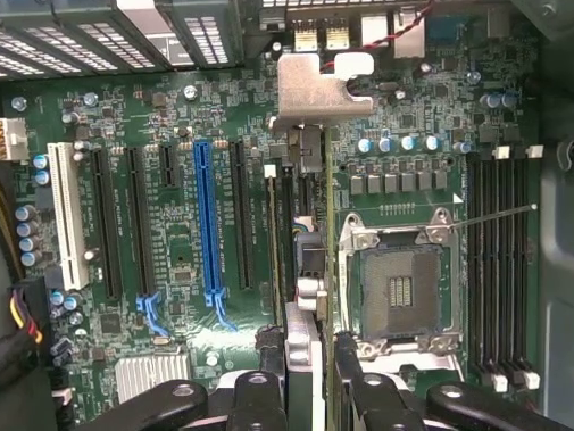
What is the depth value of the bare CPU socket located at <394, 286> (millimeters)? 283 millimeters
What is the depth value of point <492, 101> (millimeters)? 269 millimeters
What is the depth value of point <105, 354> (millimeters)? 277 millimeters
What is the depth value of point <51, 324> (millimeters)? 271 millimeters
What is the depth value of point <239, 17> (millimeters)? 201 millimeters
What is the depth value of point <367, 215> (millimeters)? 277 millimeters
